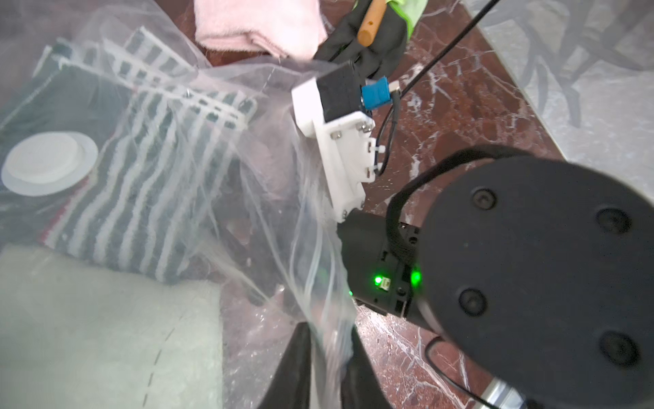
Input: How far must the jaws travel forward to reach the level of the towel seen at (278, 27)? Round it.
Output: ~27 cm
Input: Before grasping, in my camera's picture, do I need to go up or down to point straight at the towel seen at (278, 27)?
Output: up
Input: left or right to line up w/ the towel seen at (278, 27)?
Output: left
